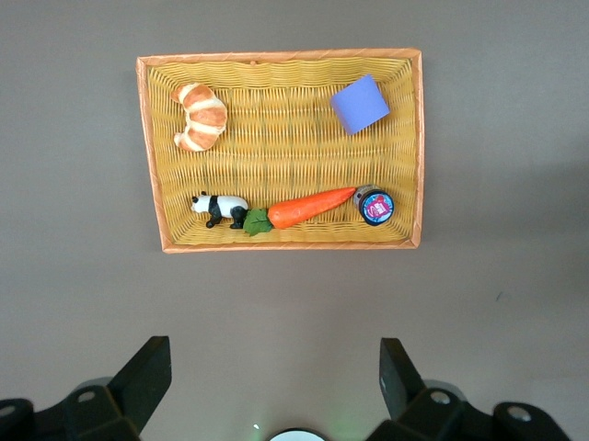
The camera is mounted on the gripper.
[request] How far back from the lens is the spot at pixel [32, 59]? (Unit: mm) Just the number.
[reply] 547
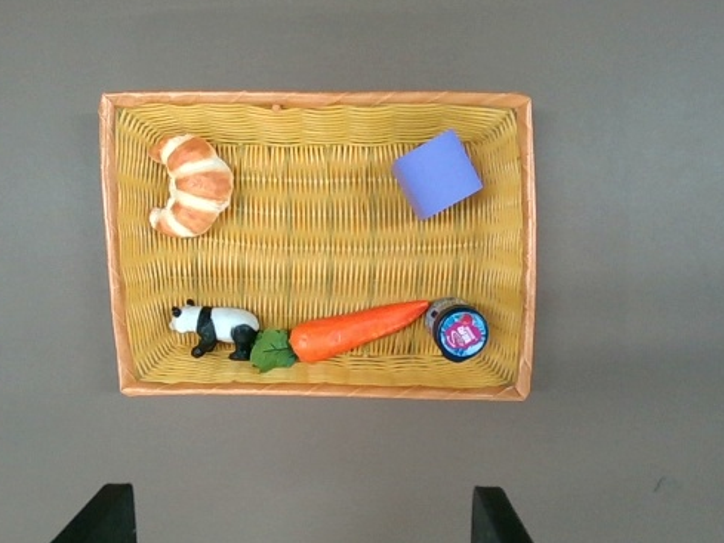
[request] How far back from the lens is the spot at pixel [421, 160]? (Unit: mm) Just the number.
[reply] 523
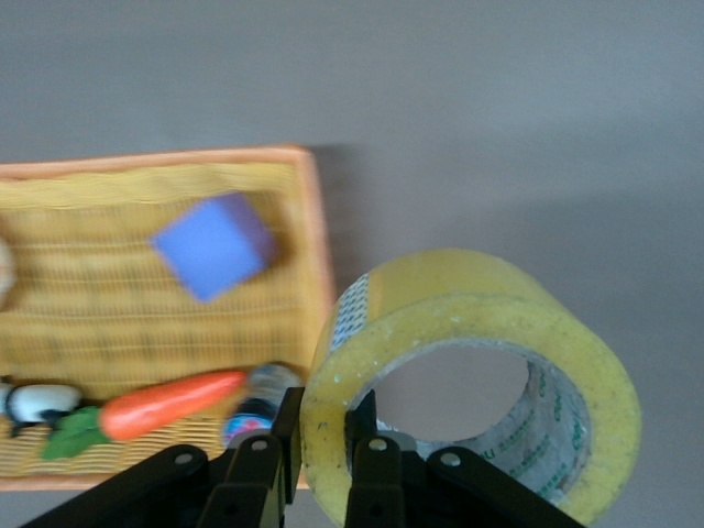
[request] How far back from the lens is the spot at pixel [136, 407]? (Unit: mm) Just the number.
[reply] 390
